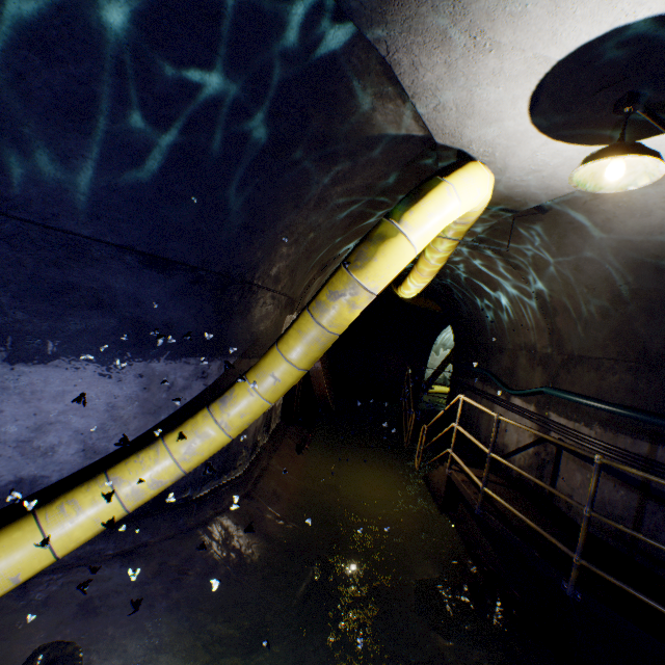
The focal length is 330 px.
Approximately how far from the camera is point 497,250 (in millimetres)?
5492

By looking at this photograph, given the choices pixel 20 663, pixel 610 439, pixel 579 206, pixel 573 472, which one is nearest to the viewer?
pixel 20 663

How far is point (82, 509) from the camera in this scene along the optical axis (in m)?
2.50

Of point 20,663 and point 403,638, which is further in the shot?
point 403,638

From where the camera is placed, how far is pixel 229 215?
3.16 meters

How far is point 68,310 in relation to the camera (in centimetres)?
266

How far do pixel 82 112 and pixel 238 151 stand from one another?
3.44ft

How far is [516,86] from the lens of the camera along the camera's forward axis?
7.32 feet

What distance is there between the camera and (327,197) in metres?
3.68

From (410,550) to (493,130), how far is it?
5.22 m

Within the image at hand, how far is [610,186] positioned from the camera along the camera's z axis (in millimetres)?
2320

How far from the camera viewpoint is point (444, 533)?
5.18 m

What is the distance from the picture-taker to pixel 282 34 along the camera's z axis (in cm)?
217

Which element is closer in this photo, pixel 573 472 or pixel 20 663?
pixel 20 663

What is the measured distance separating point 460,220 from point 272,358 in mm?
2636

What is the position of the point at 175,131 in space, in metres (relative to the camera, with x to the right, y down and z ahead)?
(-1.19, -1.52, 2.51)

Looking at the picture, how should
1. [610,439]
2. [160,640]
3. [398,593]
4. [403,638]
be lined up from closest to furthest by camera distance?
[160,640] → [403,638] → [398,593] → [610,439]

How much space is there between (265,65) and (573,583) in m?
5.07

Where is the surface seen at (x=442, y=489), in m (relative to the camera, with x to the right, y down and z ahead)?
(1.89, 2.71, 5.73)

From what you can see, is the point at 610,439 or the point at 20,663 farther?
the point at 610,439

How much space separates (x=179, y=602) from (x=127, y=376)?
2.09m

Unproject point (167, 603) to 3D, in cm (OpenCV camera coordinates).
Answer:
(-146, 240, 295)

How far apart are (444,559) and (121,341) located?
189 inches
